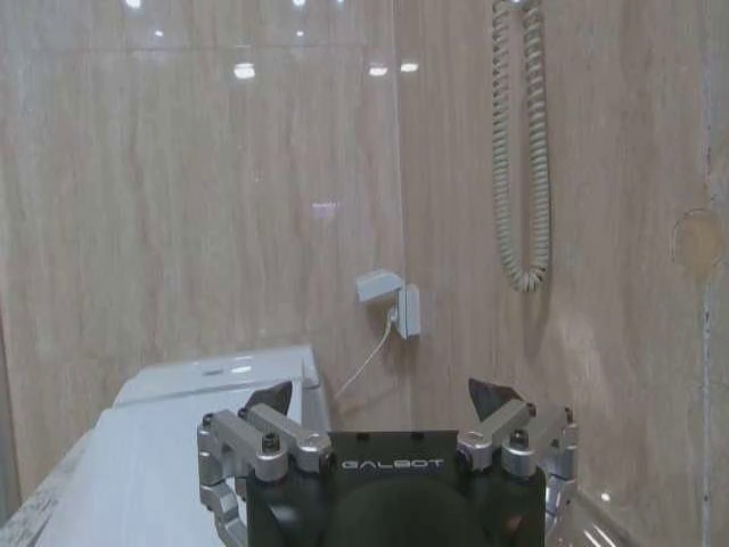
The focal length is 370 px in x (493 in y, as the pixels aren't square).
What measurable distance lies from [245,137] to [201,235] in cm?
21.8

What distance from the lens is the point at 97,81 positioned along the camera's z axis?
0.878 m

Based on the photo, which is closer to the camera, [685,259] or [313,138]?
[685,259]

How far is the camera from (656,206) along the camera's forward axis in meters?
0.245

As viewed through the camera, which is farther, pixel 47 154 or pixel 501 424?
pixel 47 154

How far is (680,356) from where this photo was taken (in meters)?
0.234

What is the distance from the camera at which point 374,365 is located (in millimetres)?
981

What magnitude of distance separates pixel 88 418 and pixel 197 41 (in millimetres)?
746

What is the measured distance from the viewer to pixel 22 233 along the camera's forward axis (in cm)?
85.8

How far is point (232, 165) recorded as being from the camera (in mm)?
929

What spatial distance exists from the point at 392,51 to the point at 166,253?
70.3cm

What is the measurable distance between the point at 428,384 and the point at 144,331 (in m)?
0.700

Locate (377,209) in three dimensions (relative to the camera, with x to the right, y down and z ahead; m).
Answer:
(0.020, -0.151, 0.981)

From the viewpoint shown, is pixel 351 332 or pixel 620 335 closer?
pixel 620 335

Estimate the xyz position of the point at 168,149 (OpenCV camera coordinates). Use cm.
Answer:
(-50.3, -25.2, 90.6)

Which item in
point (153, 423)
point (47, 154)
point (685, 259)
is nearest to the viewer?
point (685, 259)

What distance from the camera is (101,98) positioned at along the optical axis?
0.881 meters

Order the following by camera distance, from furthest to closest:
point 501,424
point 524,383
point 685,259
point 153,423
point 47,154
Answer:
1. point 47,154
2. point 153,423
3. point 524,383
4. point 685,259
5. point 501,424

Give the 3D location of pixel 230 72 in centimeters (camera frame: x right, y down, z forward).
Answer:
(-35.4, -40.4, 92.4)

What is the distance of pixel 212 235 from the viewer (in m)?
0.925

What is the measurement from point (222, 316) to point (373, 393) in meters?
0.417

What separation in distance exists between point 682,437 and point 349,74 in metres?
0.915

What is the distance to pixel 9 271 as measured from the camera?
85.5 cm
